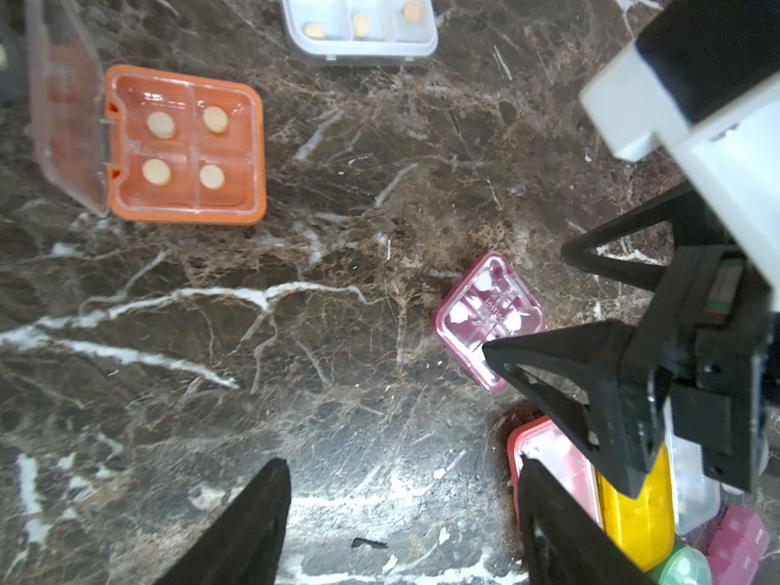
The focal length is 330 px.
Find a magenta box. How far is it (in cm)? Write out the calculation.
Location: (490, 307)
Endpoints: (459, 360), (523, 283)
Apparent span = √((523 - 459)² + (360 - 283)²) = 100 px
Actual span ≈ 6.9 cm
Depth = focal length × actual span / apparent span = 330 × 6.9 / 100 = 22.8 cm
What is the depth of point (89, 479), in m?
0.157
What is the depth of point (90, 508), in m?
0.157
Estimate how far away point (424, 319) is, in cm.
22.2
